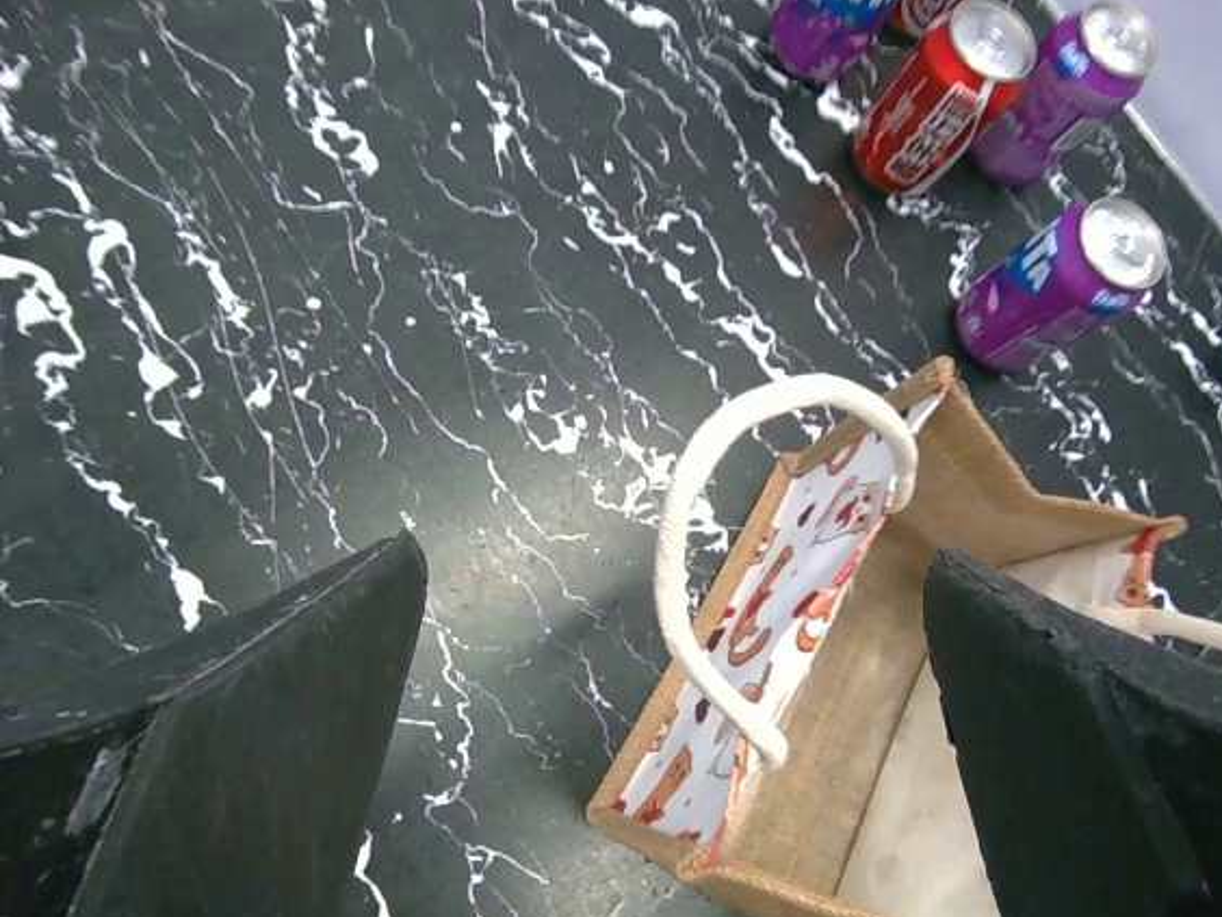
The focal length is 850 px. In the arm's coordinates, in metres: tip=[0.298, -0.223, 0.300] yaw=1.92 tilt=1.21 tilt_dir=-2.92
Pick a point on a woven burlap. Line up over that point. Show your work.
Woven burlap: at (846, 727)
Spot straight below the gripper: (494, 664)
Error right in the image ≈ 0.183 m
Error up in the image ≈ -0.028 m
Image right, in the arm's axes = (cos(yaw), sin(yaw)) = (cos(1.92), sin(1.92)) = (-0.342, 0.940)
Image up, in the arm's axes = (-sin(yaw), cos(yaw)) = (-0.940, -0.342)
Move = error right * image right + error up * image up = 0.183 * (-0.342, 0.940) + (-0.028) * (-0.940, -0.342) = (-0.036, 0.182) m
Target = tip + move = (0.298, -0.223) + (-0.036, 0.182) = (0.262, -0.041) m
Length of the move = sqrt((-0.036)^2 + 0.182^2) = 0.186 m
Lined up already (within 0.02 m)? 0.186 >= 0.02, so no
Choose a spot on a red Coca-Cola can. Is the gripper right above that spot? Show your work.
Red Coca-Cola can: at (960, 76)
Spot straight below the gripper: (494, 664)
Error right in the image ≈ 0.218 m
Error up in the image ≈ 0.308 m
Image right, in the arm's axes = (cos(yaw), sin(yaw)) = (cos(1.92), sin(1.92)) = (-0.342, 0.940)
Image up, in the arm's axes = (-sin(yaw), cos(yaw)) = (-0.940, -0.342)
Move = error right * image right + error up * image up = 0.218 * (-0.342, 0.940) + 0.308 * (-0.940, -0.342) = (-0.364, 0.100) m
Target = tip + move = (0.298, -0.223) + (-0.364, 0.100) = (-0.066, -0.123) m
Length of the move = sqrt((-0.364)^2 + 0.100^2) = 0.377 m
Lined up (within 0.02 m)? 0.377 >= 0.02, so no
